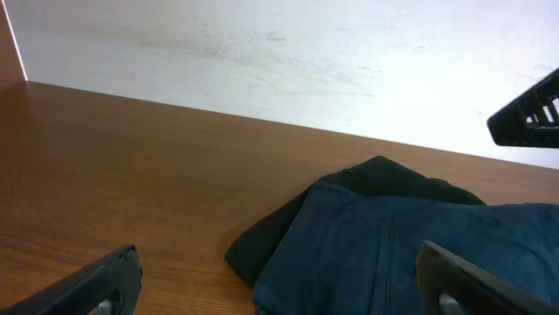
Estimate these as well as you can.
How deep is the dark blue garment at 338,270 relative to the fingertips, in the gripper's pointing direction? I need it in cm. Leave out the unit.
12.5
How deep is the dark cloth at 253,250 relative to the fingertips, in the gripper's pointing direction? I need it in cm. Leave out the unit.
15.6
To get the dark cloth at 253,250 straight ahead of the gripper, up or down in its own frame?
down
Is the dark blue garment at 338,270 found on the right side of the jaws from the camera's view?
Yes
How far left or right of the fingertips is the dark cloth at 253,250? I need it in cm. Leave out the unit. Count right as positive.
-2.9
